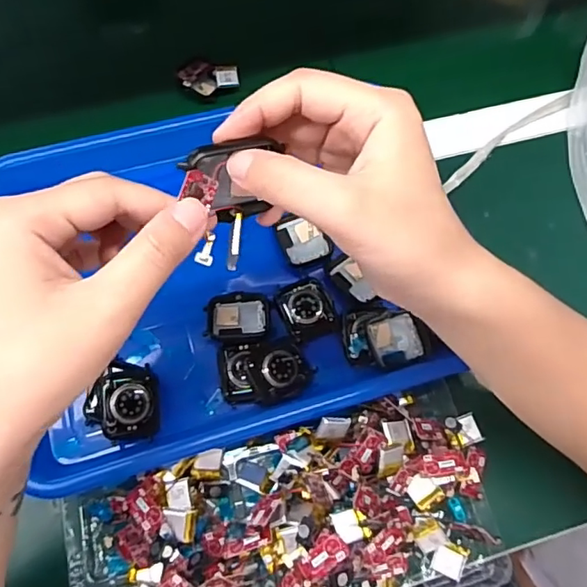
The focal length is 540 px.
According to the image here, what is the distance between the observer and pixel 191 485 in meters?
0.342

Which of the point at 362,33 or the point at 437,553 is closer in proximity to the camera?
the point at 437,553

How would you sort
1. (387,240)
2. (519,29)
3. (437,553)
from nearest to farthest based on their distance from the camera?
(387,240), (437,553), (519,29)

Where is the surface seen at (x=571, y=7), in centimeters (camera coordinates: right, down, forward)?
(46.1, -47.6, 91.8)

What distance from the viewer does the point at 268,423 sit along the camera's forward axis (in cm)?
35.9

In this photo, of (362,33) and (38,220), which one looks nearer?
(38,220)

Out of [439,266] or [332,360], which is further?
[332,360]

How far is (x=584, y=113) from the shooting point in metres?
0.468

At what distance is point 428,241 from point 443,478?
0.197m

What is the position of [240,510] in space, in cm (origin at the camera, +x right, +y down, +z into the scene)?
(-3.5, 14.1, 35.1)

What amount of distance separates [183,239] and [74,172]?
28.8 cm

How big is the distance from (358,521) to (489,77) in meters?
0.950

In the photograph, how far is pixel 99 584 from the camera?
1.077 feet

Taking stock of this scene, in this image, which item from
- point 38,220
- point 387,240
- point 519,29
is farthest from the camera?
point 519,29

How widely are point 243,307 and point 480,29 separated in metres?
0.856

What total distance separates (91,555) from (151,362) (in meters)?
0.123

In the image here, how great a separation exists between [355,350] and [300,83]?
0.199m

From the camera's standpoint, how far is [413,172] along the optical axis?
0.710 ft

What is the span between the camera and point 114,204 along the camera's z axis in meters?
0.204

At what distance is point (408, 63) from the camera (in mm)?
1040

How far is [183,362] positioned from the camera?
36.6 centimetres

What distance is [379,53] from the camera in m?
1.031

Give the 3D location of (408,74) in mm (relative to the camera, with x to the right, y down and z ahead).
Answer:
(219, -420, 1048)
